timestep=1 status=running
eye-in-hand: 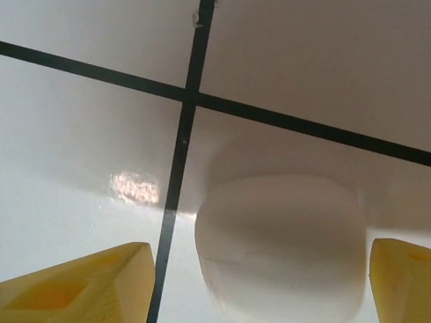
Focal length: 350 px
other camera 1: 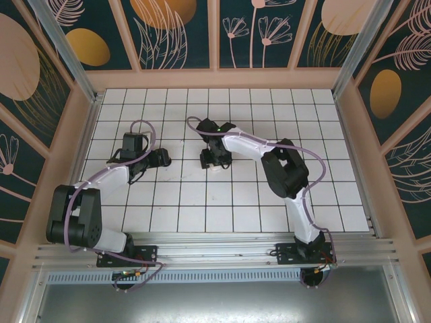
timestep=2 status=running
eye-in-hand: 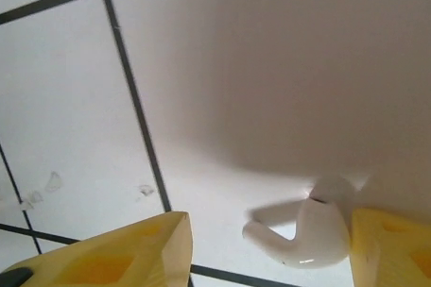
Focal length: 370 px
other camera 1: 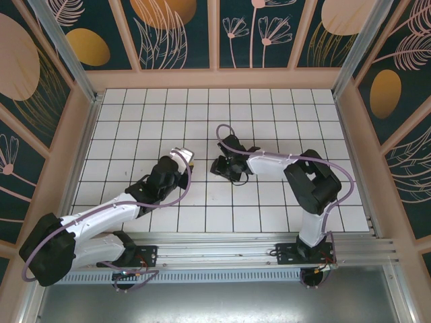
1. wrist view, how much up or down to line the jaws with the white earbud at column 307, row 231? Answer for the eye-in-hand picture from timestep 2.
2 millimetres down relative to the gripper axis.
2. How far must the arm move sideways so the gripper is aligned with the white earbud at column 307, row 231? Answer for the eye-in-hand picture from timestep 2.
Something like 10 millimetres right.
